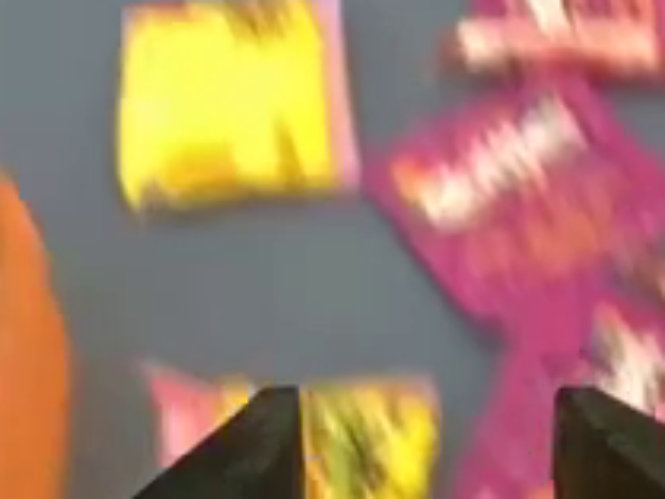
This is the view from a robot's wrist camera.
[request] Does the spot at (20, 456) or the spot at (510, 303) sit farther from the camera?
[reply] the spot at (510, 303)
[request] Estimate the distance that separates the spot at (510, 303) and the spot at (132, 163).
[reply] 12.9 centimeters
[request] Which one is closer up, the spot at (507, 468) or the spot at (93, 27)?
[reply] the spot at (507, 468)
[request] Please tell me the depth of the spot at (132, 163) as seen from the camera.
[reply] 33.4 centimeters
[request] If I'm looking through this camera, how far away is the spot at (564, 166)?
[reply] 32.2 centimeters
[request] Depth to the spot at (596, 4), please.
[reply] 35.5 centimeters
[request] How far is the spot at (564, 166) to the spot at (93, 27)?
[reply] 17.8 centimeters
